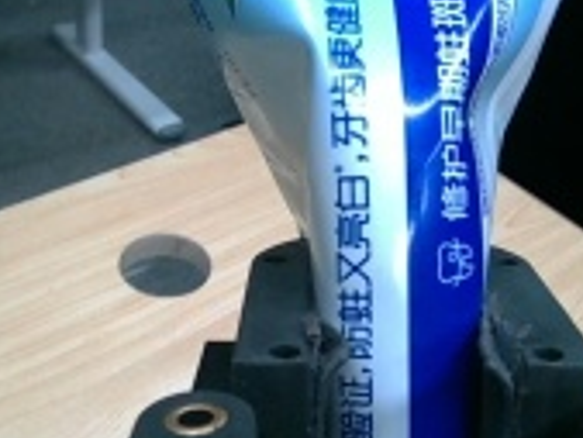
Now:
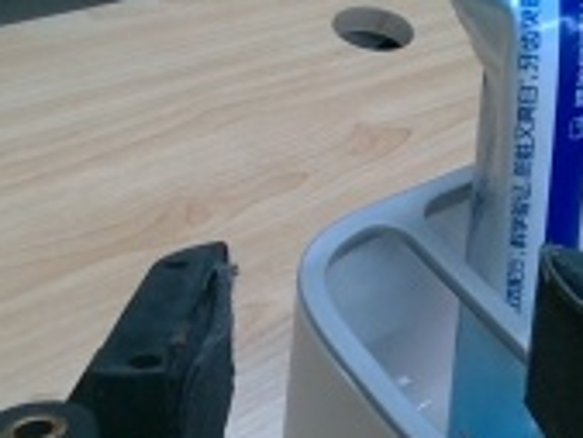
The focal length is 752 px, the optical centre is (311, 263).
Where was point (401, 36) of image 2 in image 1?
[198, 272]
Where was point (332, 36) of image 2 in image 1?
[118, 281]
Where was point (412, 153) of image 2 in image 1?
out of view
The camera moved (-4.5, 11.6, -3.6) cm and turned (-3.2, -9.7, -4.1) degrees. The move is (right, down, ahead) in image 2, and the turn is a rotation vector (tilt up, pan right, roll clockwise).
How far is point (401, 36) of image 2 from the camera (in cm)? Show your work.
Same point in image 1: (198, 272)
Lens distortion: small
With the camera's turn undone = (198, 272) rotated by (3.2, 9.7, 4.1) degrees = (327, 227)
Parallax in y = 227 − 36 = 191 px
Pixels from centre = 227 − 263 = -36 px
Depth = (focal length × move down − pixels from centre × move ahead) ÷ parallax = (752 × 11.6 − (-36) × (-3.6)) ÷ 191 = (8723.2 − 129.6) ÷ 191 = 8593.6 ÷ 191 = 45.0 cm
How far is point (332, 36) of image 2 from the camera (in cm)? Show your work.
Same point in image 1: (118, 281)
Lens distortion: small
With the camera's turn undone = (118, 281) rotated by (3.2, 9.7, 4.1) degrees = (250, 230)
Parallax in y = 230 − 36 = 194 px
Pixels from centre = 230 − 263 = -33 px
Depth = (focal length × move down − pixels from centre × move ahead) ÷ parallax = (752 × 11.6 − (-33) × (-3.6)) ÷ 194 = (8723.2 − 118.8) ÷ 194 = 8604.4 ÷ 194 = 44.4 cm
